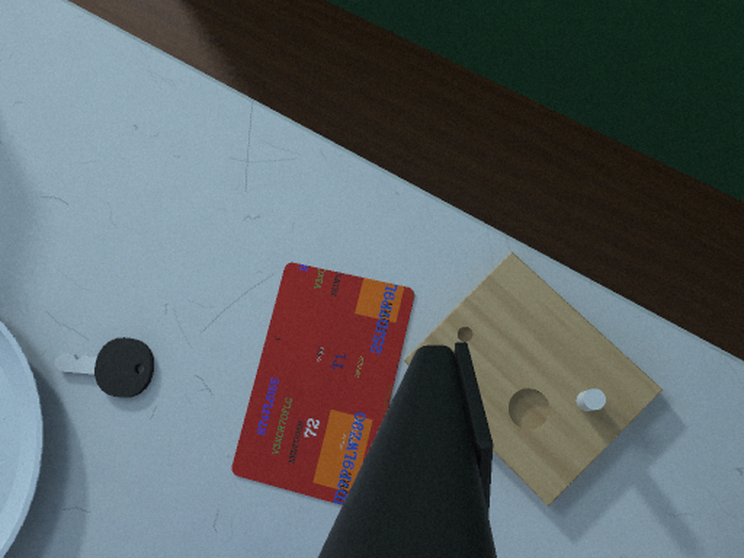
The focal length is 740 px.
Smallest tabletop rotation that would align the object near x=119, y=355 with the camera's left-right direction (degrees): 14
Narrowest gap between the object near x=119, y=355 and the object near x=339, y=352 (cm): 4.2
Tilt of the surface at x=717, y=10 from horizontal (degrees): 90
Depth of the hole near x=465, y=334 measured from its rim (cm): 0.3
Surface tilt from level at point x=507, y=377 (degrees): 0
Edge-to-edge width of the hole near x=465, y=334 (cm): 0.6
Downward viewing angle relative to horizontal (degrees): 76
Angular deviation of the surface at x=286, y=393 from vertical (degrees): 90
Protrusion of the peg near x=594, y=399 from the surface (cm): 2.1
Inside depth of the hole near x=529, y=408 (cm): 0.4
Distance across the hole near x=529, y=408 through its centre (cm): 1.5
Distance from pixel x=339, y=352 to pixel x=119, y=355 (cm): 9.0
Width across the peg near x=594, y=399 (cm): 0.7
